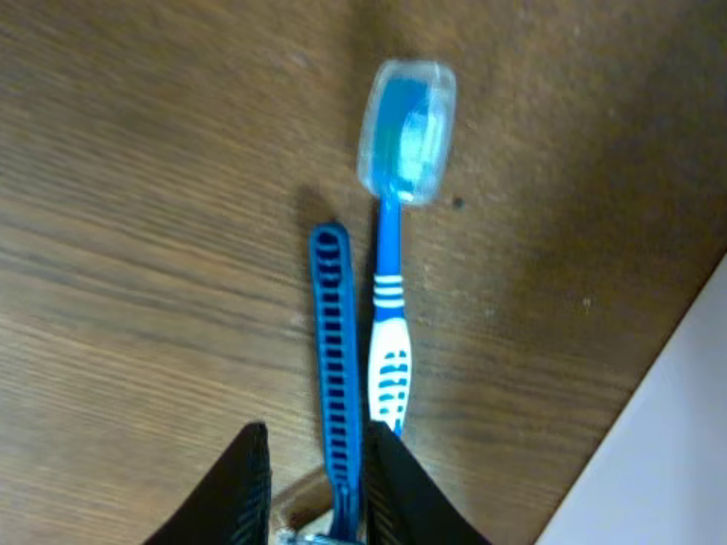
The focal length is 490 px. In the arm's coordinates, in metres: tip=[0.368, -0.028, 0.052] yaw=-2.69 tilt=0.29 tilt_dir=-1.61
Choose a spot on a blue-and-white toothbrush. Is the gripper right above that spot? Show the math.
Blue-and-white toothbrush: pixel (388, 327)
Spot straight below the gripper: (290, 341)
Gap right in the picture: about 0.029 m
Gap up in the picture: about 0.006 m
Picture right, in the arm's axes = (cos(yaw), sin(yaw)) = (cos(-2.69), sin(-2.69)) = (-0.900, -0.436)
Picture up, in the arm's axes = (-sin(yaw), cos(yaw)) = (0.436, -0.900)
Move = gap right * picture right + gap up * picture up = 0.029 * (-0.900, -0.436) + 0.006 * (0.436, -0.900) = (-0.023, -0.018) m
Target = tip + move = (0.368, -0.028) + (-0.023, -0.018) = (0.345, -0.046) m
Length of the move = sqrt((-0.023)^2 + (-0.018)^2) = 0.029 m
Lined up (within 0.02 m)? 0.029 >= 0.02, so no
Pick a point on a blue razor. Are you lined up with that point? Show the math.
Blue razor: pixel (330, 341)
Spot straight below the gripper: (290, 341)
Gap right in the picture: about 0.012 m
Gap up in the picture: about 0.002 m
Picture right, in the arm's axes = (cos(yaw), sin(yaw)) = (cos(-2.69), sin(-2.69)) = (-0.900, -0.436)
Picture up, in the arm's axes = (-sin(yaw), cos(yaw)) = (0.436, -0.900)
Move = gap right * picture right + gap up * picture up = 0.012 * (-0.900, -0.436) + 0.002 * (0.436, -0.900) = (-0.010, -0.007) m
Target = tip + move = (0.368, -0.028) + (-0.010, -0.007) = (0.358, -0.035) m
Length of the move = sqrt((-0.010)^2 + (-0.007)^2) = 0.012 m
Lined up (within 0.02 m)? 0.012 < 0.02, so yes
